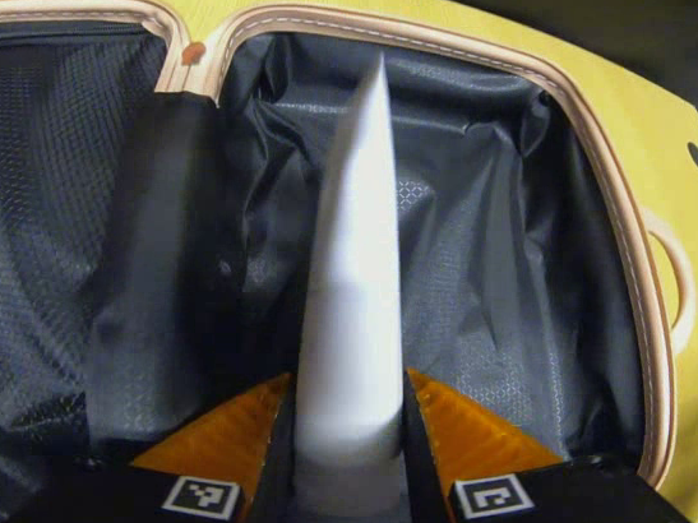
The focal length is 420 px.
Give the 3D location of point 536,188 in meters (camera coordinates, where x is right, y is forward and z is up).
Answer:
(0.118, 0.231, 0.049)

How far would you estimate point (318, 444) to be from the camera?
0.365ft

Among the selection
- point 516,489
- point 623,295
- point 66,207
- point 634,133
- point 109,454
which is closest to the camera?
point 516,489

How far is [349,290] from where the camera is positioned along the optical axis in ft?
0.433

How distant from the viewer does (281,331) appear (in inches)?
6.98

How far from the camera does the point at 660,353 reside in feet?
0.481

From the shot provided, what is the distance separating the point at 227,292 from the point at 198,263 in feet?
0.093

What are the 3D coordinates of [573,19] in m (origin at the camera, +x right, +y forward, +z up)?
(0.246, 0.310, 0.285)

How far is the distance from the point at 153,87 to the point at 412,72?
138 mm

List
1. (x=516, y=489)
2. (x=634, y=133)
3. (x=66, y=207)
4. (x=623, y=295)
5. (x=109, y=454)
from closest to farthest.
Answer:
(x=516, y=489), (x=109, y=454), (x=66, y=207), (x=623, y=295), (x=634, y=133)

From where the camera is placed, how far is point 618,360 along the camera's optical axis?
16.8cm

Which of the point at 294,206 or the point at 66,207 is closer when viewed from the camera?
the point at 66,207

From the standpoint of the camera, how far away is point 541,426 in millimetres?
190

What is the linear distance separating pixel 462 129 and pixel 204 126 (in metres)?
0.175

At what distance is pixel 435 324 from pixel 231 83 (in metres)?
0.166

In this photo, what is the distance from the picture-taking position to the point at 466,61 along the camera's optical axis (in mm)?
196

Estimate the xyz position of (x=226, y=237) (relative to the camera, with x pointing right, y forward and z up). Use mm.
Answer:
(-46, 148, 9)

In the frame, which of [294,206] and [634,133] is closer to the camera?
[294,206]

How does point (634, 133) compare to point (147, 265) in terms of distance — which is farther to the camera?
point (634, 133)

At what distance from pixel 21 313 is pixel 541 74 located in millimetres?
297

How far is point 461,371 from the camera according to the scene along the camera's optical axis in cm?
19.6

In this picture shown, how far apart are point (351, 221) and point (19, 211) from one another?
13.2 centimetres

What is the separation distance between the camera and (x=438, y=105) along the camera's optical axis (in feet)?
0.736
